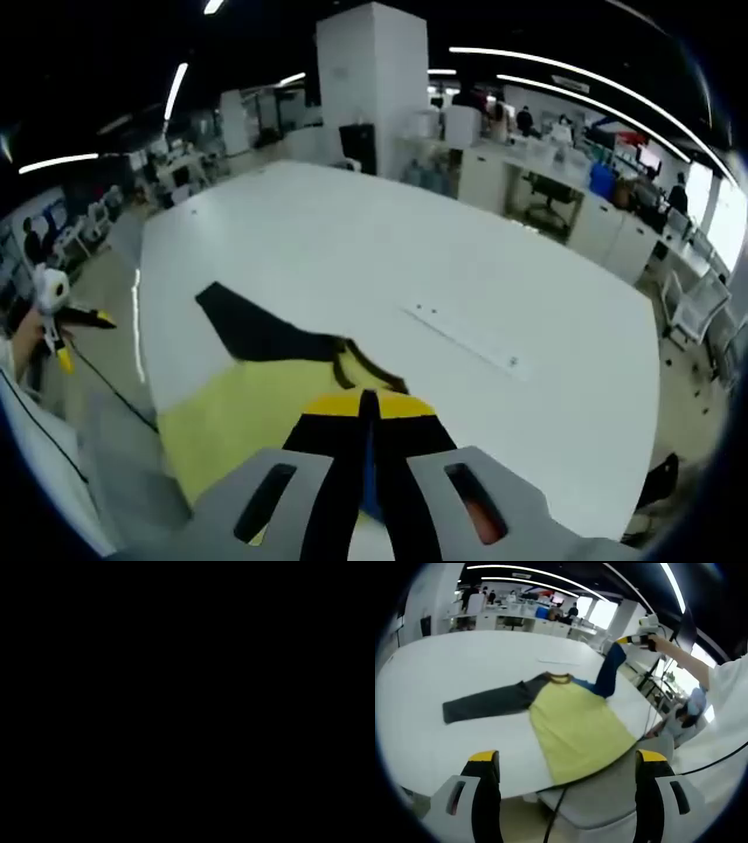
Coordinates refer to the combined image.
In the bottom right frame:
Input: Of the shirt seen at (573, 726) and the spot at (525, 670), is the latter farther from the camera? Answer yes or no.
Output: Yes
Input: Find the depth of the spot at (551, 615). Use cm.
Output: 214.5
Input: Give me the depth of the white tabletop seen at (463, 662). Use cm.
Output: 42.2
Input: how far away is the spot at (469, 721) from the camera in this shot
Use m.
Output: 0.265
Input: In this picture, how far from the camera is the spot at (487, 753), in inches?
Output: 3.4
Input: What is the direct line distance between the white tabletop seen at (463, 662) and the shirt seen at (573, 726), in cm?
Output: 58.7
